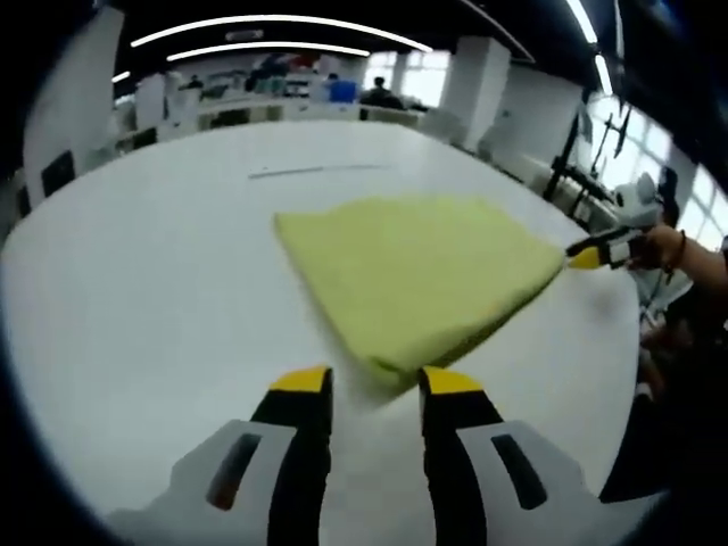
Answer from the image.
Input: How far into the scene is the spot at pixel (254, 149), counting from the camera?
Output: around 1.5 feet
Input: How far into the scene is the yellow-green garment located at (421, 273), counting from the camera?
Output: around 0.7 feet
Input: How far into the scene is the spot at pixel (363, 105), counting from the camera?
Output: around 7.0 feet
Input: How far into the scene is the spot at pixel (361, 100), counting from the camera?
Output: around 7.1 feet
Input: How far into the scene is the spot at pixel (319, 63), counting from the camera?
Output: around 13.1 feet
